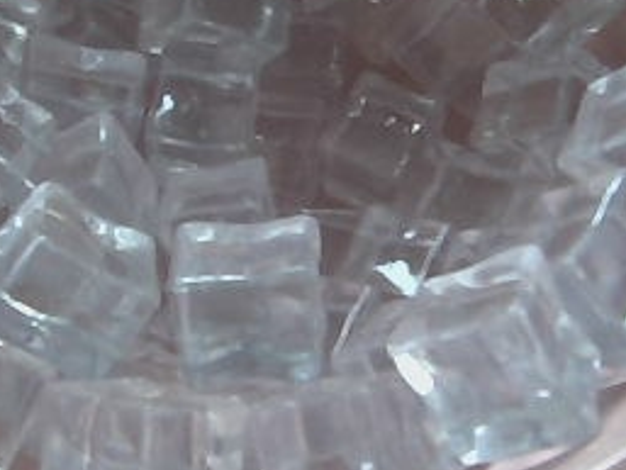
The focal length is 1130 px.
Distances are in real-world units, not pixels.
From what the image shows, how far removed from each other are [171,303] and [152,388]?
1.5 cm

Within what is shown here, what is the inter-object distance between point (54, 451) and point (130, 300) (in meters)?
0.030

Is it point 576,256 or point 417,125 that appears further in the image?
point 417,125

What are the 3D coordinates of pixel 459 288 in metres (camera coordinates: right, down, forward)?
(0.022, 0.008, 0.179)

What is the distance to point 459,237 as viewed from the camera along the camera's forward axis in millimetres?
234

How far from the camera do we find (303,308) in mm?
192

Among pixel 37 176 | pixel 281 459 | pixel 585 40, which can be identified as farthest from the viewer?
pixel 585 40

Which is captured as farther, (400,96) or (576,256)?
(400,96)

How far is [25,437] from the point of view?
0.171 m

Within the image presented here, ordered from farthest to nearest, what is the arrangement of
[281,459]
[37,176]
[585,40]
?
[585,40] → [37,176] → [281,459]

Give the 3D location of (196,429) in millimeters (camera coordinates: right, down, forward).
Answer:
(-18, 29, 173)

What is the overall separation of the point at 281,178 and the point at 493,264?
0.071 metres

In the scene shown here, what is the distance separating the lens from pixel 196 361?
0.190m

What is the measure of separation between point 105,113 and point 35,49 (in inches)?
0.75

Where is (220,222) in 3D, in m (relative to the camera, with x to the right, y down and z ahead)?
(-0.017, -0.002, 0.207)

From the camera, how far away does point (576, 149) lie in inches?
7.70

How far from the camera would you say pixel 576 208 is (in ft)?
0.622

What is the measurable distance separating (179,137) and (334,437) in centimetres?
7.3

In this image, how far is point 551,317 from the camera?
175 millimetres

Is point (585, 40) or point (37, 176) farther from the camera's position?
point (585, 40)

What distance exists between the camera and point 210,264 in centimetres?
19.1

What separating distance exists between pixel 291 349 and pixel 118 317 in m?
0.029

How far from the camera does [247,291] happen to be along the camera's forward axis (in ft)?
0.624
